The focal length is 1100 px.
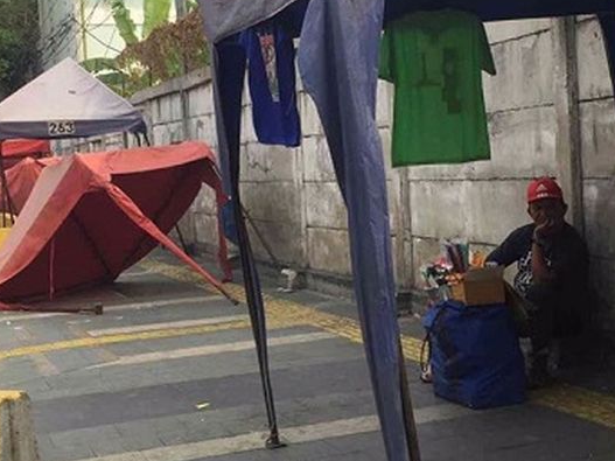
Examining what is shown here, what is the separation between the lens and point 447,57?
6.13 meters

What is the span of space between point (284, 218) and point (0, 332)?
4223mm

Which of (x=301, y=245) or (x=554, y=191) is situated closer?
(x=554, y=191)

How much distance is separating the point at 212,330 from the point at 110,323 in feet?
4.89

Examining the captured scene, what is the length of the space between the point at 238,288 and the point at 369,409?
726cm

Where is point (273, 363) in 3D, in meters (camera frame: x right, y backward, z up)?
(-0.28, -9.04, -1.10)

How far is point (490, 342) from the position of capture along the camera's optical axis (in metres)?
7.04

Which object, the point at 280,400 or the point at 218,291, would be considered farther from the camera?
the point at 218,291

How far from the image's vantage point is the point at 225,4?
5749 mm

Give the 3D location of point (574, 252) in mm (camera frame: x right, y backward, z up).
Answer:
(1830, -7463, -152)

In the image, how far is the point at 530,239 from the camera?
776cm

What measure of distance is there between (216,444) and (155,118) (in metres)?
14.9

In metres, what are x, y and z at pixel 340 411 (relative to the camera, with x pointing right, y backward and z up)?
(0.22, -7.26, -1.20)

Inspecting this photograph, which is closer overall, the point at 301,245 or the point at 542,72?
the point at 542,72

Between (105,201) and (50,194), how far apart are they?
2.08 feet

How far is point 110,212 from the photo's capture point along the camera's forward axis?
13.3 meters

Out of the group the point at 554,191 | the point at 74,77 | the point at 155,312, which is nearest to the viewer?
the point at 554,191

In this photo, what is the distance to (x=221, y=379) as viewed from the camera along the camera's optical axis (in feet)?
28.0

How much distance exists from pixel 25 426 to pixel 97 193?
8.52m

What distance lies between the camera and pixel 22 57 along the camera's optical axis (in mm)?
38366

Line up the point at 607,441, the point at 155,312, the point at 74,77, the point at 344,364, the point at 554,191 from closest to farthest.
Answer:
the point at 607,441 < the point at 554,191 < the point at 344,364 < the point at 155,312 < the point at 74,77

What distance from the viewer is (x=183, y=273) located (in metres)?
16.7

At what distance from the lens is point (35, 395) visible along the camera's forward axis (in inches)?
331
